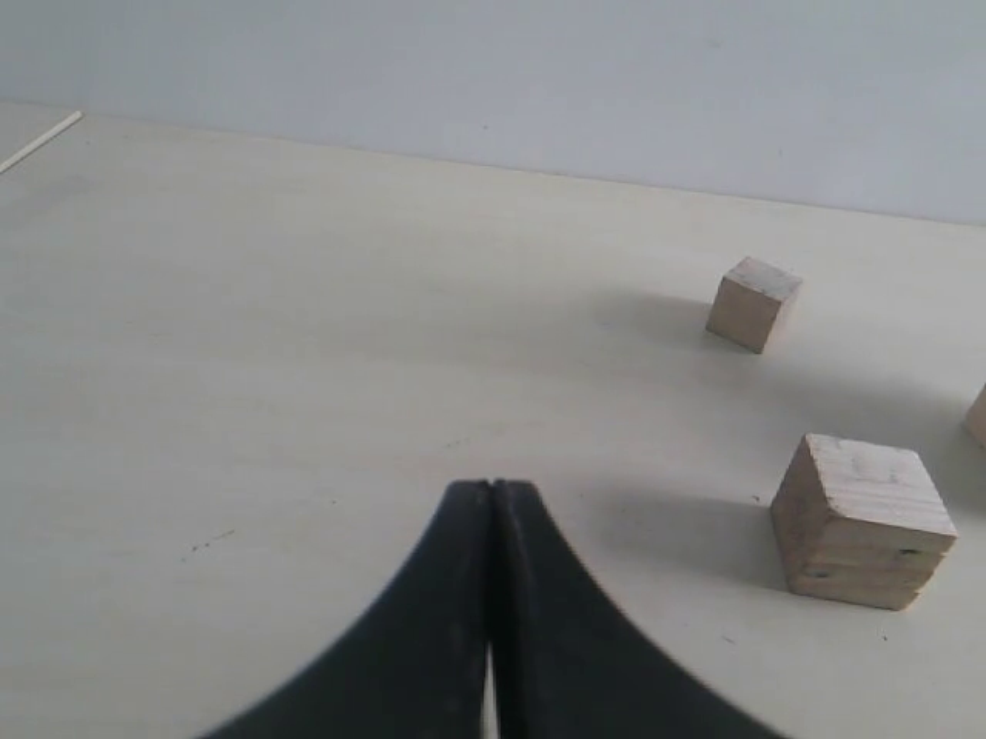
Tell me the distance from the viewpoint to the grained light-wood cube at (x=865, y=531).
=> 30.4 cm
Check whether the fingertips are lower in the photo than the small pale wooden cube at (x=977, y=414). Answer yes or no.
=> yes
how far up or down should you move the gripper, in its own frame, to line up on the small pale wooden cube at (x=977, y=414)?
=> down: 12.2 cm
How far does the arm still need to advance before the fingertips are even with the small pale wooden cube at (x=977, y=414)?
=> 28.8 cm
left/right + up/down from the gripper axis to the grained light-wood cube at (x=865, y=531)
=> right: 14.7 cm and down: 10.8 cm
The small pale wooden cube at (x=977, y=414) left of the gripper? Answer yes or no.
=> no
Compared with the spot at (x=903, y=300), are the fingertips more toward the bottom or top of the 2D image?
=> bottom
